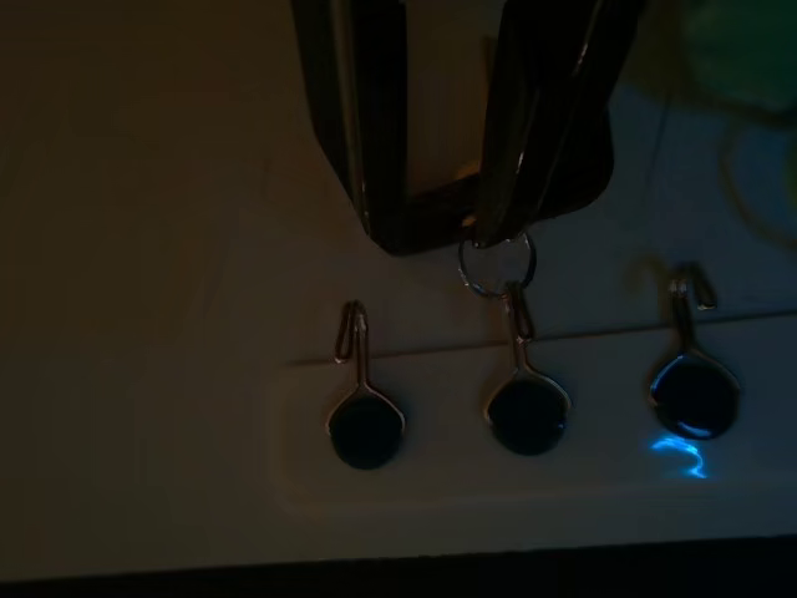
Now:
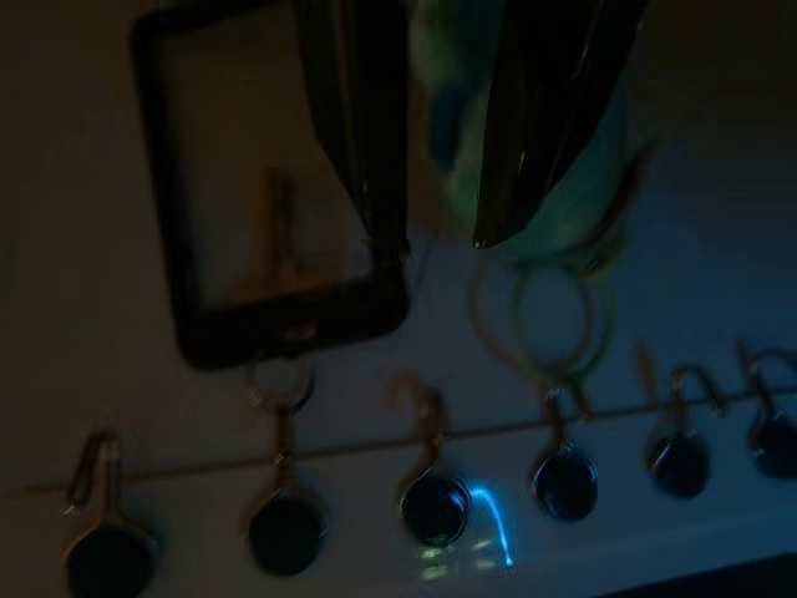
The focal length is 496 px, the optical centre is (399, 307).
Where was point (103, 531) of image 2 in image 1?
[358, 399]
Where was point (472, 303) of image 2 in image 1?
[728, 167]
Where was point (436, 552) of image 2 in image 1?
[695, 446]
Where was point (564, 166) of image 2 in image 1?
on the gripper
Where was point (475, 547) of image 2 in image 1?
[744, 447]
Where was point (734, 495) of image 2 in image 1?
out of view
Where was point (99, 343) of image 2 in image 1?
[347, 230]
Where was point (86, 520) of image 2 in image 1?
[343, 389]
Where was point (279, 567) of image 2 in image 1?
[521, 448]
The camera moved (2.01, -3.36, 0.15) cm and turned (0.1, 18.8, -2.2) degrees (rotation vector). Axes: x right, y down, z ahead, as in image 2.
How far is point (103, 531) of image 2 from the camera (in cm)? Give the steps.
Same point in image 1: (358, 399)
Lens distortion: small
Corrected for the turn = (358, 399) rotated by (-0.1, -18.8, 2.2) degrees = (179, 403)
Shift in y = 403 - 531 = -128 px
Pixels from centre = 403 - 307 = 96 px
Depth = (focal length * move down - pixels from centre * move ahead) / shift = (496 * (-3.36) - 96 * 0.15) / (-128) = (-1666.56 - 14.4) / (-128) = -1680.96 / (-128) = 13.1 cm
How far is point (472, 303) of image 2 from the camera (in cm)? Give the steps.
Same point in image 1: (728, 167)
Lens distortion: small
Corrected for the turn = (728, 167) rotated by (-0.1, -18.8, 2.2) degrees = (534, 195)
Shift in y = 195 - 303 = -108 px
Pixels from centre = 195 - 307 = -112 px
Depth = (focal length * move down - pixels from centre * move ahead) / shift = (496 * (-3.36) - (-112) * 0.15) / (-108) = (-1666.56 - (-16.8)) / (-108) = -1649.76 / (-108) = 15.3 cm
